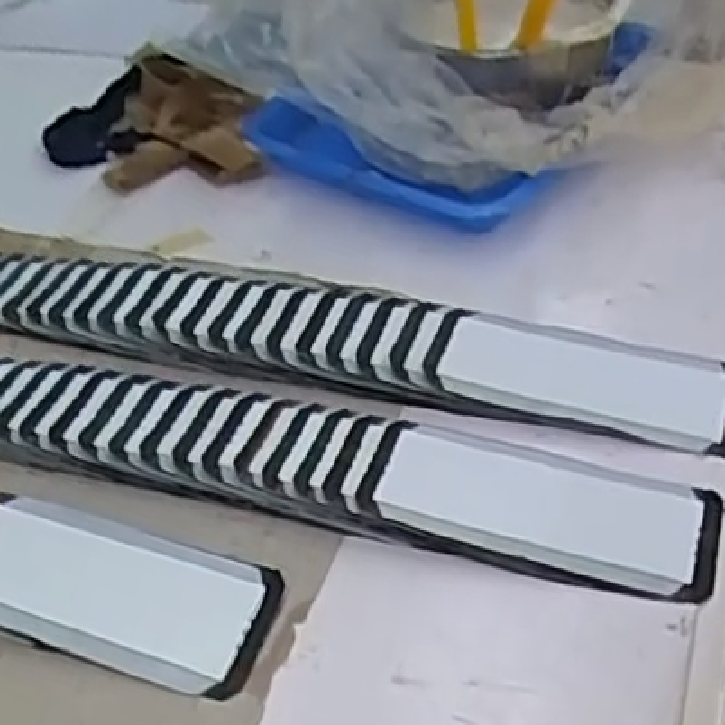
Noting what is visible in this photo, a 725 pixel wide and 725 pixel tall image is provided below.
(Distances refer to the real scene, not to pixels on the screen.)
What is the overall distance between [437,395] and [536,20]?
263 millimetres

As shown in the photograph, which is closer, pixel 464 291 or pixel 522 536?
pixel 522 536

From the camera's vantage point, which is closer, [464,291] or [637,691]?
[637,691]

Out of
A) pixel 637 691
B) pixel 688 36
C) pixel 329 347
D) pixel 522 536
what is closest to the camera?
pixel 637 691

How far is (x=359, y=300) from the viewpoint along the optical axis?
655 millimetres

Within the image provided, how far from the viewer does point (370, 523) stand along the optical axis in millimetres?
518

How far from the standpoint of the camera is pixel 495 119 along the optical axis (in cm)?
70.8

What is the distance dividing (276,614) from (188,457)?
0.10m

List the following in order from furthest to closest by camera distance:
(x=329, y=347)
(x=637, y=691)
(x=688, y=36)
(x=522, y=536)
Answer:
(x=688, y=36) > (x=329, y=347) > (x=522, y=536) > (x=637, y=691)

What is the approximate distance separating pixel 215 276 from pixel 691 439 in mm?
298

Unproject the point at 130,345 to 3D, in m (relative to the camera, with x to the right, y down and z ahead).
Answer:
(-0.139, -0.010, 0.638)

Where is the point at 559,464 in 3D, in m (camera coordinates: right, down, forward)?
(0.099, 0.052, 0.549)

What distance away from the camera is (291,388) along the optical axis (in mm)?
610

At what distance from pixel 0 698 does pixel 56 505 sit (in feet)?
0.35

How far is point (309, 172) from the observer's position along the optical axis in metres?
0.75

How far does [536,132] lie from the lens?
697 mm

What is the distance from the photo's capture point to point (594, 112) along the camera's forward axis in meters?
0.71

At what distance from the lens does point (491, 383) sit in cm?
59.2

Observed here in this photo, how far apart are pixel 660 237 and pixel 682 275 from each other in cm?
3.1

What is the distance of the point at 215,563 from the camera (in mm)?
508

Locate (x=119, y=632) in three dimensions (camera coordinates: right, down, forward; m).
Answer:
(-0.111, 0.124, 0.478)

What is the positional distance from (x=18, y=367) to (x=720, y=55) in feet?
1.72
